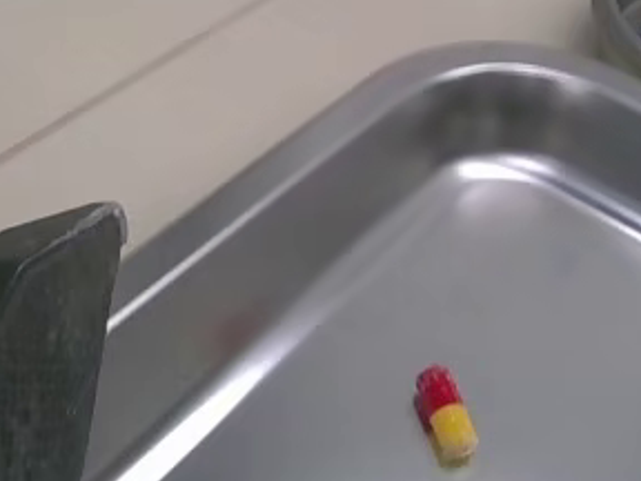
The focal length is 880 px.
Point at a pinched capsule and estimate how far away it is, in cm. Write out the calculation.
Pixel: (444, 413)
Edges: (426, 371), (463, 462)
Span in pixels = √((463 - 426)² + (462 - 371)²) = 98 px
Actual span ≈ 1.9 cm
Depth = focal length × actual span / span in pixels = 880 × 1.9 / 98 = 17.1 cm
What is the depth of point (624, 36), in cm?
24.6
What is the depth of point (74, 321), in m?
0.086
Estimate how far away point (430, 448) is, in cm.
17.7
